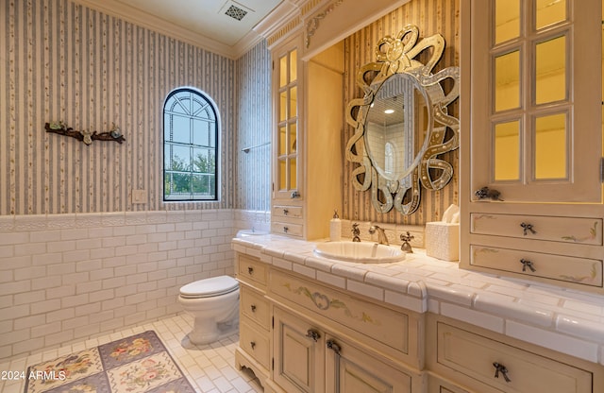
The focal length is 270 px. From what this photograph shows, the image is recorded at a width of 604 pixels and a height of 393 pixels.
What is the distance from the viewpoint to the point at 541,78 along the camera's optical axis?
3.21 feet

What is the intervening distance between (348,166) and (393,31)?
90 cm

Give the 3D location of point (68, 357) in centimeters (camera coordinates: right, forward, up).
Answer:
(-178, 207, -123)

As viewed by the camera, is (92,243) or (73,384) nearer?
(73,384)

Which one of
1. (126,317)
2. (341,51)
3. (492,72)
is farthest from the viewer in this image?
(126,317)

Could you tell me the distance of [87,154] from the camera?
2340 millimetres

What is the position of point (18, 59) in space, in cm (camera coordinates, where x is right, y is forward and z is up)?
(-218, 208, 105)

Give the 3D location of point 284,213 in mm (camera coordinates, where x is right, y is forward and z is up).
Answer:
(-133, 2068, -133)

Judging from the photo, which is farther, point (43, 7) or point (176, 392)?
point (43, 7)

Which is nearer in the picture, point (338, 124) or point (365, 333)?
point (365, 333)

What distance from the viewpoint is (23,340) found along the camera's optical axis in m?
2.08

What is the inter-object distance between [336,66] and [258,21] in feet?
3.82

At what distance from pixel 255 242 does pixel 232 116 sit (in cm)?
190

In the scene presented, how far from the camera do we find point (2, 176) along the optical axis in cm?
202

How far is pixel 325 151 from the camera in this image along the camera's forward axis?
1.96m

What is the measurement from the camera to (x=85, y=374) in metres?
1.87

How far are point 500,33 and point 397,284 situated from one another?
1051 millimetres

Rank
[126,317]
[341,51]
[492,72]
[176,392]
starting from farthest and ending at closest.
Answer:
[126,317]
[341,51]
[176,392]
[492,72]

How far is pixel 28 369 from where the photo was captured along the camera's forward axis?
1927 mm

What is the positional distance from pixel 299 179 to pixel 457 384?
1.38 m

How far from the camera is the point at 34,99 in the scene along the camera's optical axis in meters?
2.13

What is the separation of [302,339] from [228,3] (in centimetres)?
266

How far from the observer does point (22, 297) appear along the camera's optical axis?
2.09m
